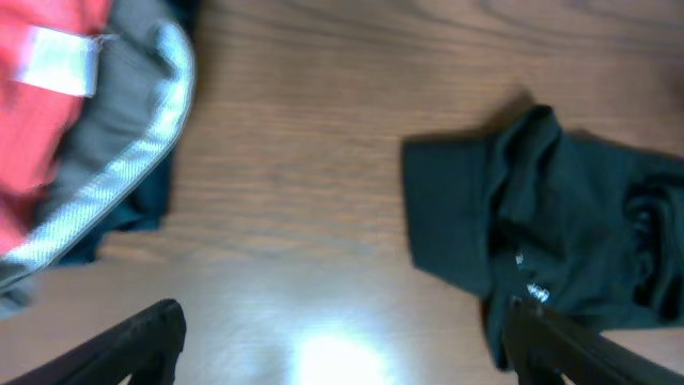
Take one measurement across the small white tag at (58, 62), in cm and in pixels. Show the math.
True span ~ 3.2 cm
Edges: (53, 90), (65, 33)
Apparent span = sqrt((65 - 53)**2 + (90 - 33)**2) = 58 px
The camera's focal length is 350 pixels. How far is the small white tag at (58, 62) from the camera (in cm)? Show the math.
Depth = focal length * true span / apparent span = 350 * 3.2 / 58 = 19.3 cm
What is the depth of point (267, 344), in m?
0.319
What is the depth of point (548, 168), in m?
0.312
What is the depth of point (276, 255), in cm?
31.9
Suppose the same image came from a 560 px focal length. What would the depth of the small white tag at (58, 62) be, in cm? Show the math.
Depth = focal length * true span / apparent span = 560 * 3.2 / 58 = 30.9 cm
